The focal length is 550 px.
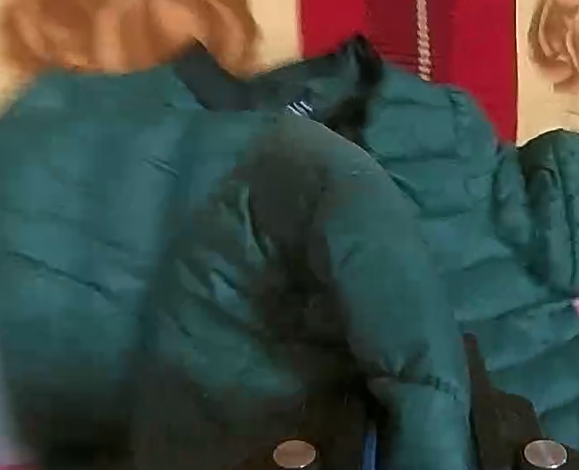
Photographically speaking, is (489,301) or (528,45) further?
(528,45)

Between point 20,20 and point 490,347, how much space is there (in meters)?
0.41

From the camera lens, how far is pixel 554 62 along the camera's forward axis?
57.7 centimetres

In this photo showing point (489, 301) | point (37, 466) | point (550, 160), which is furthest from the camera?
point (550, 160)

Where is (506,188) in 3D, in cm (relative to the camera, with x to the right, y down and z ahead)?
(20.4, -4.4, 49.0)

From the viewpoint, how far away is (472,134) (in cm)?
49.3

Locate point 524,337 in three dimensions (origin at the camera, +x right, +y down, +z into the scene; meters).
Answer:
(0.181, 0.082, 0.397)

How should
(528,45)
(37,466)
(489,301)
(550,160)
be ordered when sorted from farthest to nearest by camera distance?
(528,45) > (550,160) > (489,301) > (37,466)

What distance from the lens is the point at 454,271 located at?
1.432ft

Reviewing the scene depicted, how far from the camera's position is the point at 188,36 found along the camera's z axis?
39.4 centimetres

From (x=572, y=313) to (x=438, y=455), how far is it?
0.44m

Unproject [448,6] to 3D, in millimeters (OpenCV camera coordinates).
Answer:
(152, -231, 502)

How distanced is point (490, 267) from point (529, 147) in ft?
0.51

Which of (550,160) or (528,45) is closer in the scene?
(550,160)

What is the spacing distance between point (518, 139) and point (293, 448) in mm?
575

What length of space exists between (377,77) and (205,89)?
0.490 feet

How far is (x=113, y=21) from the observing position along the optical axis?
366mm

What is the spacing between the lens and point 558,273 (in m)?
0.46

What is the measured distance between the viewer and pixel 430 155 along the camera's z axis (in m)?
0.47

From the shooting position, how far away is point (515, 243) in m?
0.47

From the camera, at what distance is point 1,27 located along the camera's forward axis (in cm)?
32.8

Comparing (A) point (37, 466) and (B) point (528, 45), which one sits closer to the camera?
(A) point (37, 466)

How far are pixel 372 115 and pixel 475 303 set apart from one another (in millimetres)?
174
